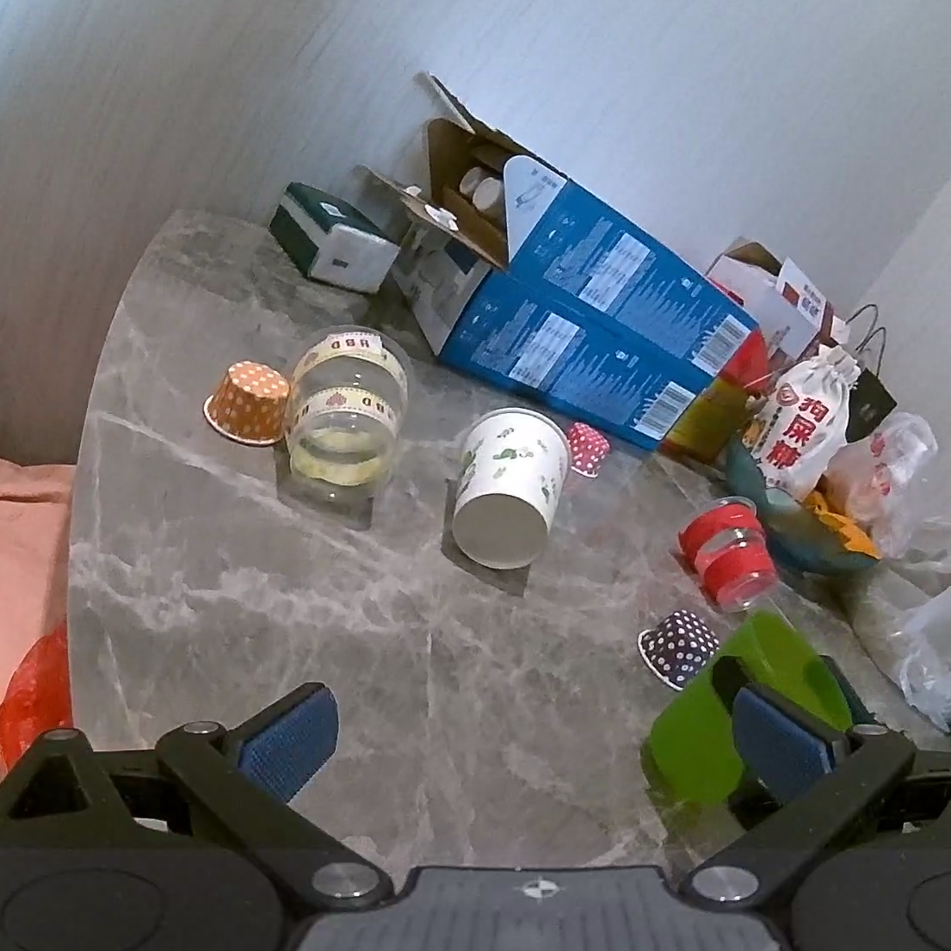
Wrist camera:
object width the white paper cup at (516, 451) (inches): 2.2
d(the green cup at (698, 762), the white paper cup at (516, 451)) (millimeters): 188
